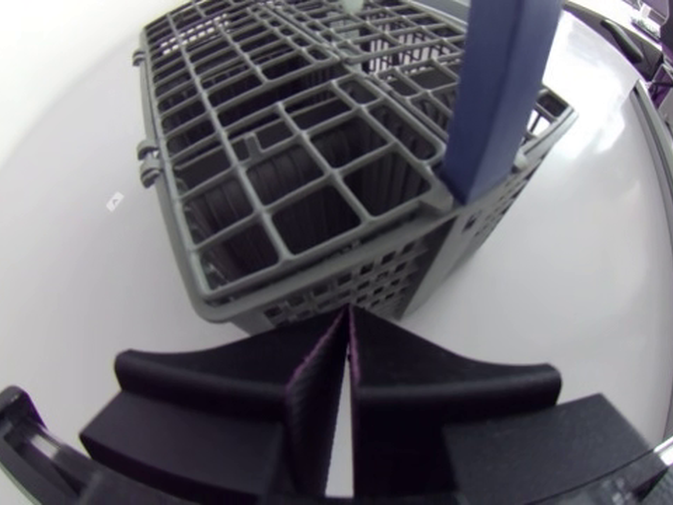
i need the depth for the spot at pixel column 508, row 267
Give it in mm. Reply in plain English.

Depth: 191 millimeters.

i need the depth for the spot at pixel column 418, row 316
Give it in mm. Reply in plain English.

Depth: 181 millimeters.

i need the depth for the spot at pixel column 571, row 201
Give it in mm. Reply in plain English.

Depth: 214 millimeters.

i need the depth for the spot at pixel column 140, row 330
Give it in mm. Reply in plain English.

Depth: 182 millimeters.

